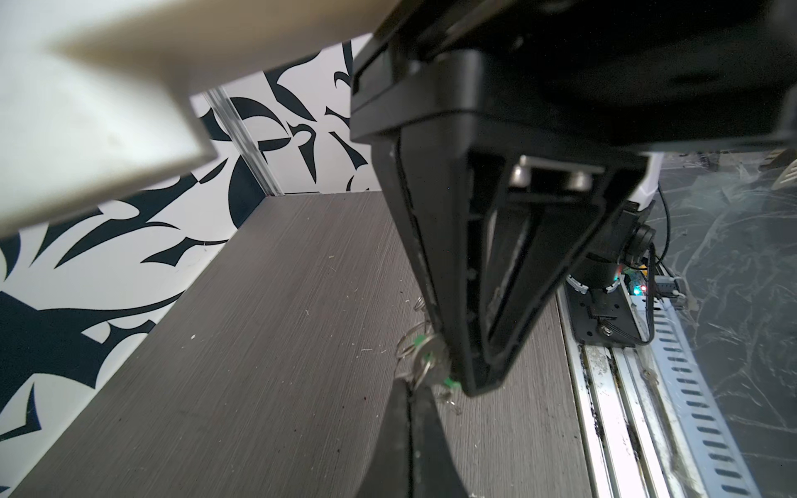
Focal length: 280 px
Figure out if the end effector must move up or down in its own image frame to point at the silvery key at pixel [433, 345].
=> Up in the wrist-cam view.
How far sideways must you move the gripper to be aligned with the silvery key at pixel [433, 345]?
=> Roughly 8 mm right for the silvery key at pixel [433, 345].
